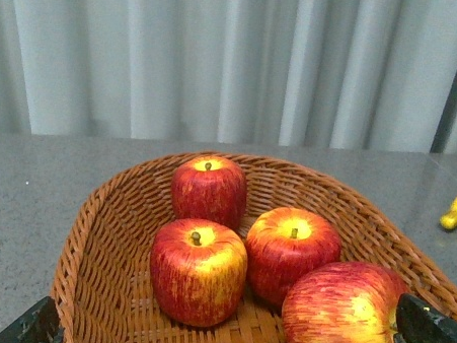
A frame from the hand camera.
Q1. Which direction, left or right, is a sideways-moving arm going if it passes over the red-yellow apple at (339, 309) before the red apple at (198, 256)?
A1. left

Q2. If the red apple at (198, 256) were nudged slightly to the right from the camera's view, would the red apple at (198, 256) and the red-yellow apple at (339, 309) end up further apart or closer together?
A2. closer together

Q3. If the photo were read like a map with north at the top, which of the red-yellow apple at (339, 309) or the red apple at (198, 256) would be further north?
A3. the red apple

